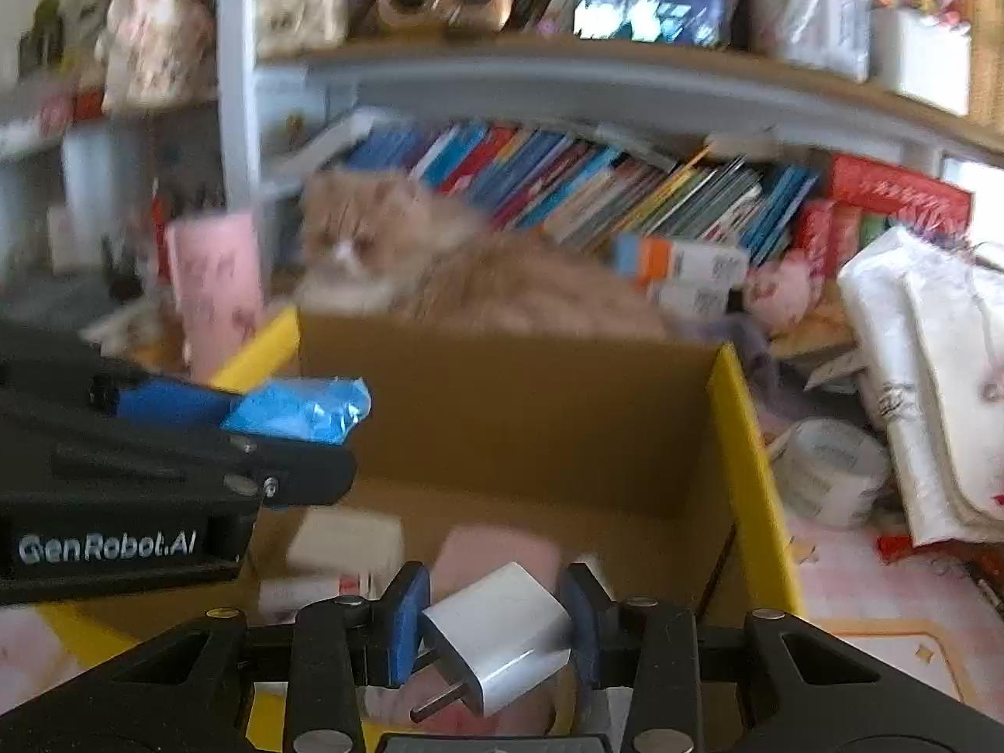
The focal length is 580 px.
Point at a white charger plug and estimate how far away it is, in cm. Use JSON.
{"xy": [504, 636], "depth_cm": 11.4}
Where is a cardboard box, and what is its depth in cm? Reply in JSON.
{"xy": [512, 403], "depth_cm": 31.1}
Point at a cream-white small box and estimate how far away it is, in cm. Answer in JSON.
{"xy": [349, 543], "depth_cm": 28.2}
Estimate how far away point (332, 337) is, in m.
0.309
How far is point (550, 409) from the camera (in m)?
0.308
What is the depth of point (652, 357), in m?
0.280
